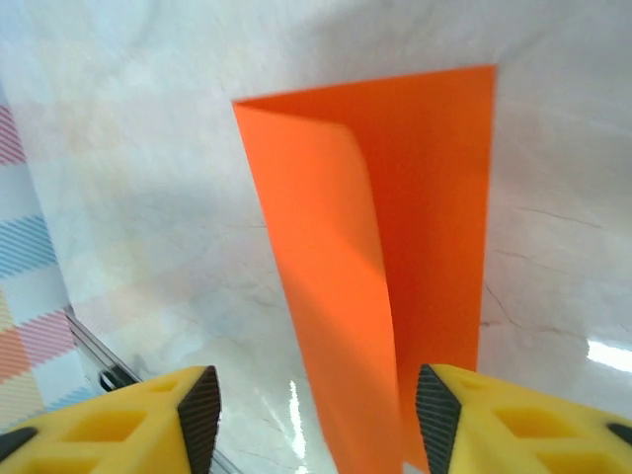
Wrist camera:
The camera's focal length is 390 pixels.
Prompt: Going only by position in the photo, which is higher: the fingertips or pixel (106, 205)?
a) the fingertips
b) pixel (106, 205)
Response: b) pixel (106, 205)

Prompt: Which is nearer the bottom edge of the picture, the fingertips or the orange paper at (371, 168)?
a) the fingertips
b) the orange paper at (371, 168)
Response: a) the fingertips

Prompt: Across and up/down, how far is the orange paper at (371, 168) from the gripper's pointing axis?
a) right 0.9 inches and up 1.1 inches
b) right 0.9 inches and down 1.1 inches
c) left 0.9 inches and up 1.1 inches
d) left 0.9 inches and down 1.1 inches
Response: a) right 0.9 inches and up 1.1 inches

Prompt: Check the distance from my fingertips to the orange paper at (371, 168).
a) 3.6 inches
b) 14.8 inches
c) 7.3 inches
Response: a) 3.6 inches

